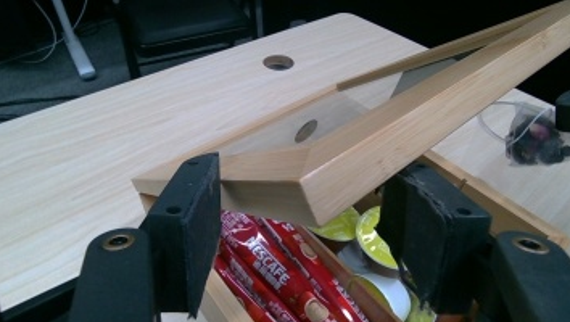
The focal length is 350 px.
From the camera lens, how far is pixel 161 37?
1083mm

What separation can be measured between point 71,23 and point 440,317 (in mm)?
2297

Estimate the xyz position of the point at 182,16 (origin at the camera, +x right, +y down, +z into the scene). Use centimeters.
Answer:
(-34.0, -47.8, 114.9)

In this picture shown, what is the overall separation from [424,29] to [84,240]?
3.689 ft

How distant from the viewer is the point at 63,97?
5.073 ft

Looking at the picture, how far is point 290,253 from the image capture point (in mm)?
237

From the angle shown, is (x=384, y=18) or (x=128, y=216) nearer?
(x=128, y=216)

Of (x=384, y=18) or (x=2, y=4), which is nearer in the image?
(x=384, y=18)

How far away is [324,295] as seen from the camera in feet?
0.72

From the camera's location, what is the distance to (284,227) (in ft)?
0.82

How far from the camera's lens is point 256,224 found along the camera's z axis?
24.4 cm

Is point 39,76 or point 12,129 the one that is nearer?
point 12,129

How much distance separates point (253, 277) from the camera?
0.23 m

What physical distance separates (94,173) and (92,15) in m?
2.12

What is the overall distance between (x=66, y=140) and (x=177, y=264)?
1.370 ft

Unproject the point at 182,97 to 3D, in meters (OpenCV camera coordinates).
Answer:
(-0.143, -0.089, 0.484)

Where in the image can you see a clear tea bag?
[533,132]

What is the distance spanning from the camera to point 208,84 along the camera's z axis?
1.681 ft
